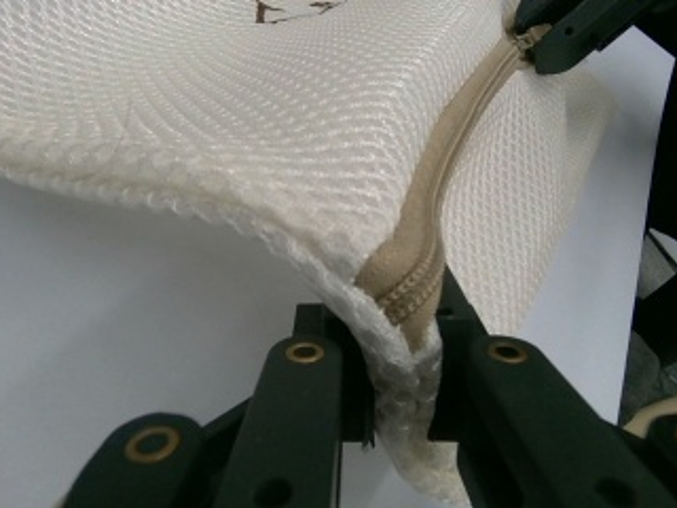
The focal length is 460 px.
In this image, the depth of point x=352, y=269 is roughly 0.075 meters.
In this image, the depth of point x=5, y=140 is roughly 0.084 meters.
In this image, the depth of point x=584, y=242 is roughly 0.200 meters.
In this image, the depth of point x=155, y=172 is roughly 0.078 meters.
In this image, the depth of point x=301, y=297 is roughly 0.111 meters.
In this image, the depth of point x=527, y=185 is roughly 0.164 meters.
